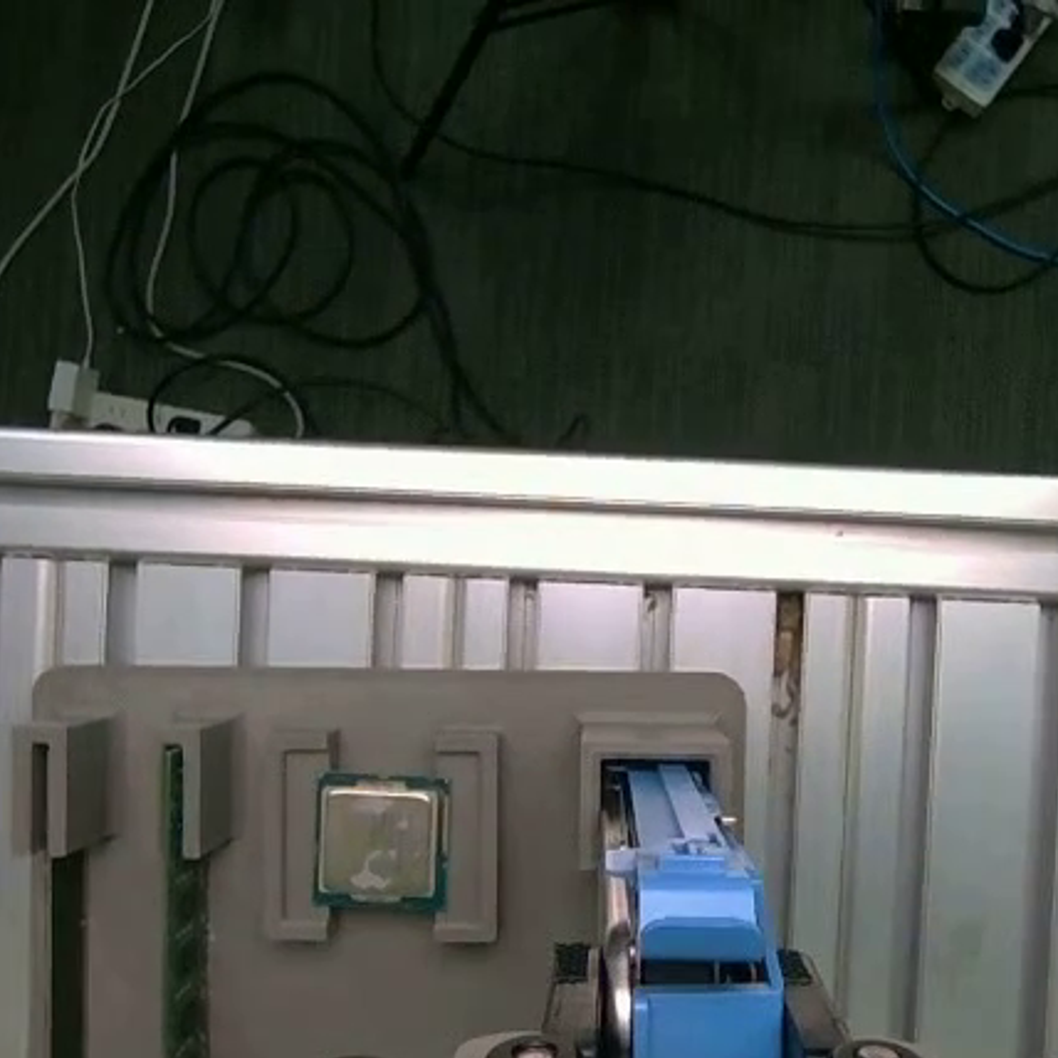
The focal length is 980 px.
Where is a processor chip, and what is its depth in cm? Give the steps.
Position in the image: (376, 841)
Endpoints: (314, 839), (444, 843)
Size in pixels = sqrt((444 - 314)^2 + (843 - 839)^2) = 130 px
Real size: about 3.6 cm
Distance = focal length * real size / size in pixels = 980 * 3.6 / 130 = 27.1 cm
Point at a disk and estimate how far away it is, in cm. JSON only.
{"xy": [690, 975], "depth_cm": 13.9}
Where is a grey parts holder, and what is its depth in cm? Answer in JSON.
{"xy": [500, 703], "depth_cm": 28.1}
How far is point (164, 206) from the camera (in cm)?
113.9
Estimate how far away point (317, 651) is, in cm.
29.0
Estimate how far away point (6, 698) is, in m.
0.29
